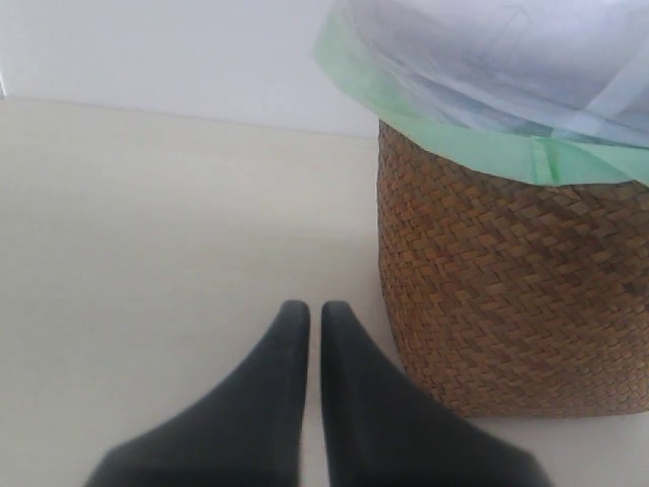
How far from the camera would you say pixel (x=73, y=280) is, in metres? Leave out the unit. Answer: 0.396
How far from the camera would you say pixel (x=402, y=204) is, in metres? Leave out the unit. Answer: 0.275
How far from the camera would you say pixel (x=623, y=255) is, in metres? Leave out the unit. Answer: 0.206
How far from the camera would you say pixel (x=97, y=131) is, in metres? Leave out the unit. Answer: 0.620
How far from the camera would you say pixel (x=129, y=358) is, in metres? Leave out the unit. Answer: 0.336
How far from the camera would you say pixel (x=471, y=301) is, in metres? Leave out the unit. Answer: 0.253
